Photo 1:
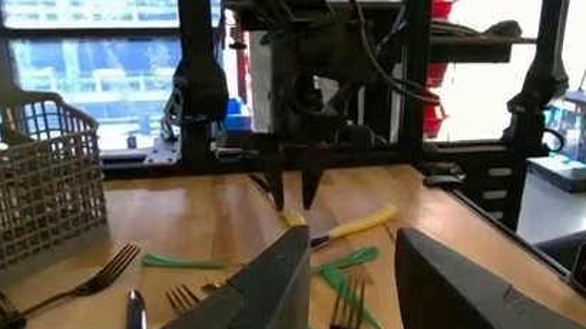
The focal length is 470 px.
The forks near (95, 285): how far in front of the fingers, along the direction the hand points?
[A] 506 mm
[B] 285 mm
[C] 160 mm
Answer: B
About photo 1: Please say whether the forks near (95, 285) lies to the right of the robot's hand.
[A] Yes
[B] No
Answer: B
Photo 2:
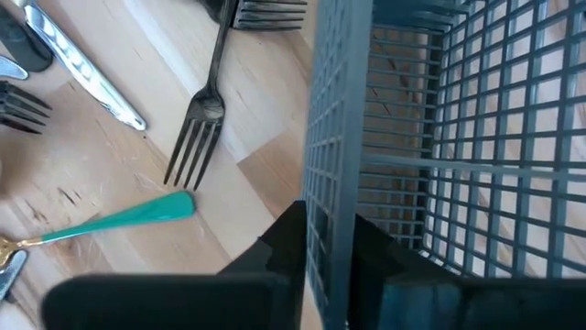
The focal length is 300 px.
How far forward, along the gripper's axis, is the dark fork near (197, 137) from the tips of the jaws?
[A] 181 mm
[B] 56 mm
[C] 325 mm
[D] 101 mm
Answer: D
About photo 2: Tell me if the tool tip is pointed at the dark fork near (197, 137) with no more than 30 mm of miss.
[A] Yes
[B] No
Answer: B
